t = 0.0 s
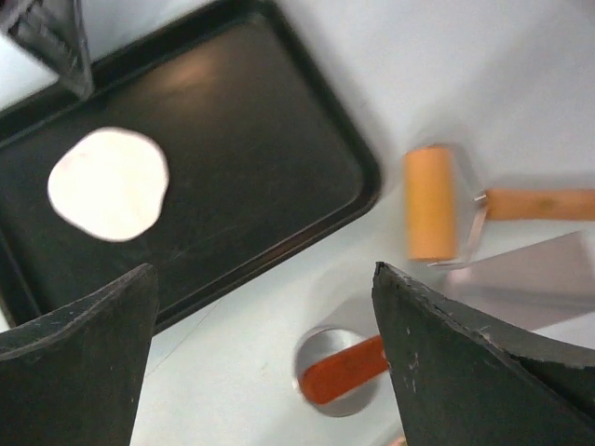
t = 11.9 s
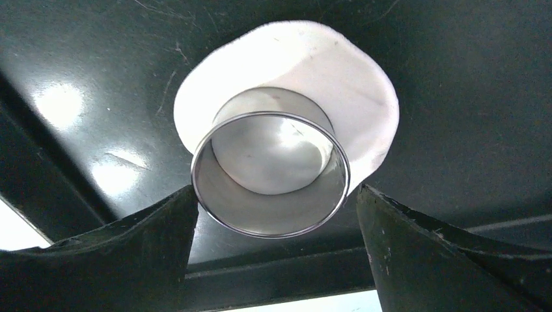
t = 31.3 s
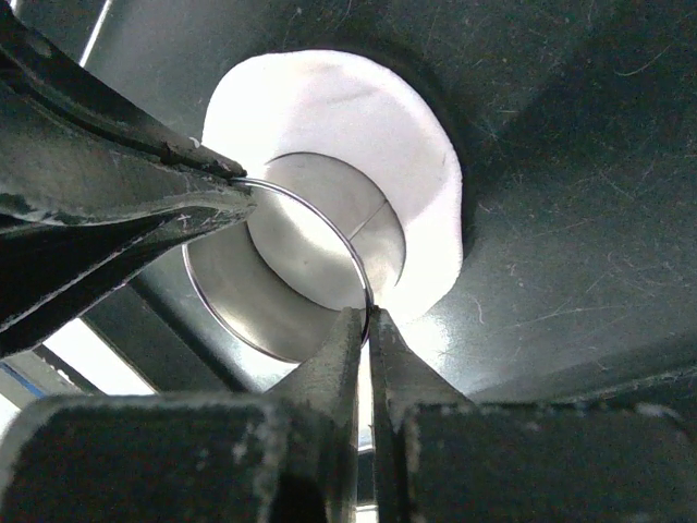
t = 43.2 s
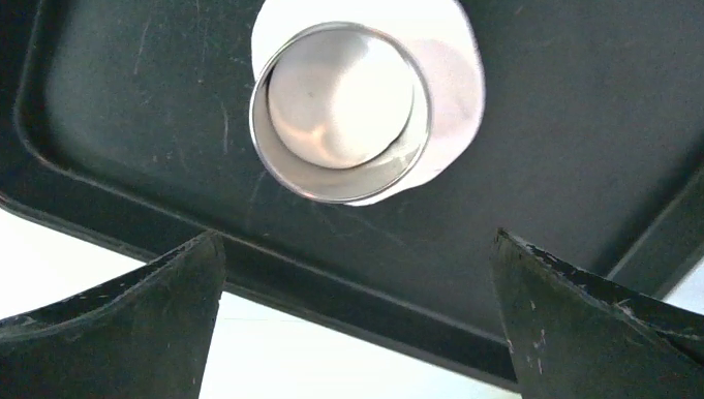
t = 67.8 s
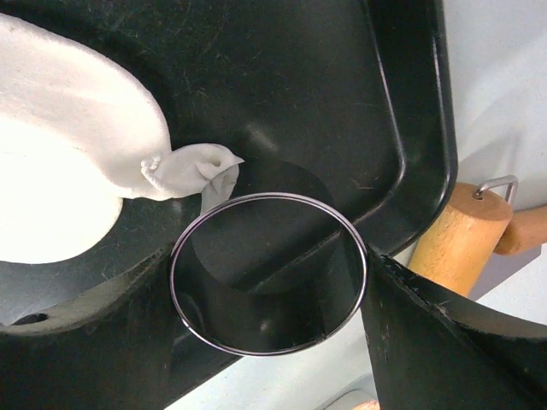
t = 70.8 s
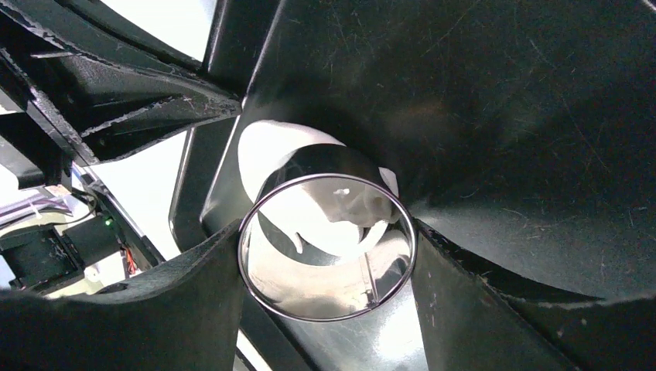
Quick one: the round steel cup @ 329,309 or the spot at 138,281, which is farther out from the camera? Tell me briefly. The round steel cup @ 329,309.
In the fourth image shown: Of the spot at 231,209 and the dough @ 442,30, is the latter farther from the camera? no
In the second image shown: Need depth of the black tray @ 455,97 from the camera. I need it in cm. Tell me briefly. About 13.9 cm.
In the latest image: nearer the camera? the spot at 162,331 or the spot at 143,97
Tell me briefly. The spot at 162,331 is closer to the camera.
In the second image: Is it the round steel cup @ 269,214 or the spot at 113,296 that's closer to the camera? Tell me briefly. That's the spot at 113,296.
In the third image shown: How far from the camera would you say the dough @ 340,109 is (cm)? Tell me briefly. I'd say 14.3 cm.
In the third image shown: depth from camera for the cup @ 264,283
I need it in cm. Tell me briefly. Its depth is about 17.7 cm.
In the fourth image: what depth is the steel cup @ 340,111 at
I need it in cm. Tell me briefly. Estimated at 20.1 cm.
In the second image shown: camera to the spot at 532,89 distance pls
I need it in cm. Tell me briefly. 13.7 cm.
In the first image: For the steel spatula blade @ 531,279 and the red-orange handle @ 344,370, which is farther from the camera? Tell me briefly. I think the steel spatula blade.
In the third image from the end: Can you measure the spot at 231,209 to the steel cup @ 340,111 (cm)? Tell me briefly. Around 7.5 cm.
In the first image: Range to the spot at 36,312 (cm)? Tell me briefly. It's roughly 33.5 cm from the lens.
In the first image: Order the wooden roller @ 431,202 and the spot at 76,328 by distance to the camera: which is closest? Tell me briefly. The spot at 76,328 is closer.
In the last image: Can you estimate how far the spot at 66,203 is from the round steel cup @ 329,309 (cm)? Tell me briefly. It's about 87.3 cm.
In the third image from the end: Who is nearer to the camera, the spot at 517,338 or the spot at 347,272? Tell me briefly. Closer: the spot at 517,338
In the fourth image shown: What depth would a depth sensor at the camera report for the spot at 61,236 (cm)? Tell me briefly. It's roughly 22.5 cm from the lens.
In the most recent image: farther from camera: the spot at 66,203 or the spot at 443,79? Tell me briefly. The spot at 66,203.
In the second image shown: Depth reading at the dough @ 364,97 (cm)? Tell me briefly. I'd estimate 13.0 cm.
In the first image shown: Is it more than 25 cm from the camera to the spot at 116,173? yes
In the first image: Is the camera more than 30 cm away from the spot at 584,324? yes
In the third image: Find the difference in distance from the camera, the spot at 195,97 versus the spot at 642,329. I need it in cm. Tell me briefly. Roughly 3.0 cm.
